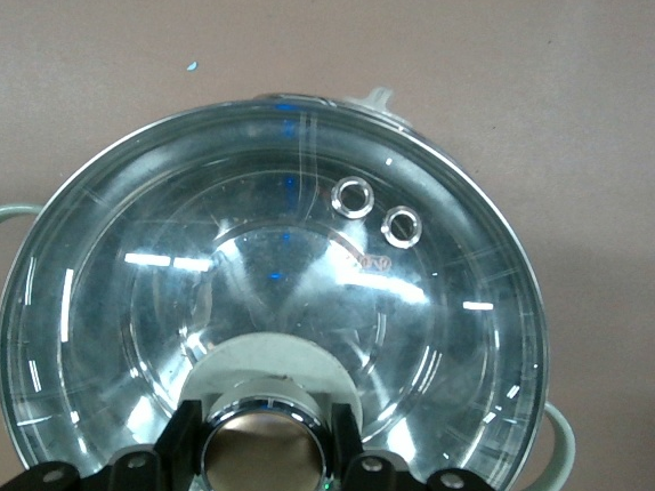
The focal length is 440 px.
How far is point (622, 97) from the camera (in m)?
0.293
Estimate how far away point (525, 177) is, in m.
0.305
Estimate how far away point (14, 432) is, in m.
0.192
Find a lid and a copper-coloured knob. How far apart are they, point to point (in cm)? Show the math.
Lid: pixel (267, 257), depth ≈ 21.4 cm
Copper-coloured knob: pixel (265, 461), depth ≈ 13.6 cm
Gap in the image plane ≈ 6.6 cm
Depth gap = 21.4 − 13.6 = 7.8 cm
Total distance = √(gap in the image plane² + depth gap²) = √(6.6² + 7.8²) = 10.2 cm
